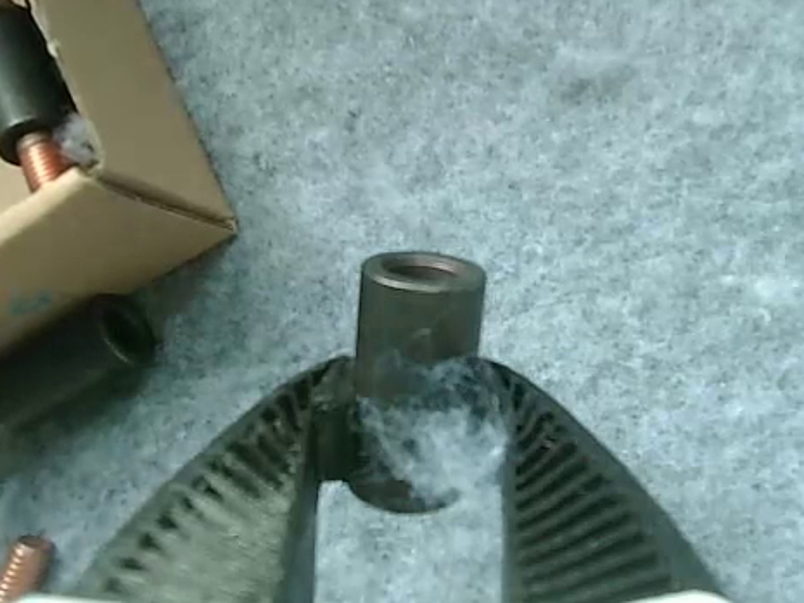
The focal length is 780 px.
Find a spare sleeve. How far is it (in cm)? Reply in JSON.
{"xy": [68, 358], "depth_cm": 16.9}
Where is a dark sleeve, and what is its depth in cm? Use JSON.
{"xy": [419, 318], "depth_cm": 10.7}
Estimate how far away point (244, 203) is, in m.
0.182
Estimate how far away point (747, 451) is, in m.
0.148
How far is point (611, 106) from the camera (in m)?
0.165
